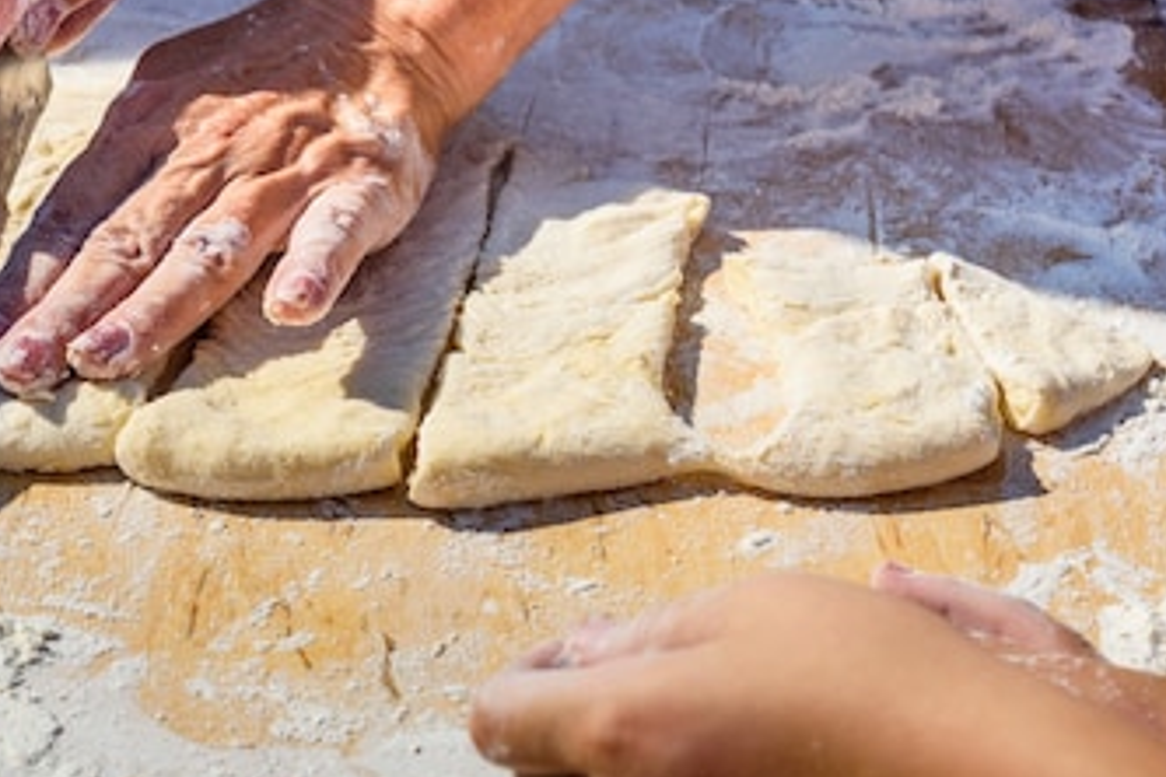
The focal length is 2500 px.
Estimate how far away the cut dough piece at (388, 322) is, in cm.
73.3
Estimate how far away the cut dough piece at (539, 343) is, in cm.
74.7
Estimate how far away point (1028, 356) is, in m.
0.74
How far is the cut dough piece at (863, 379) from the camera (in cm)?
73.3
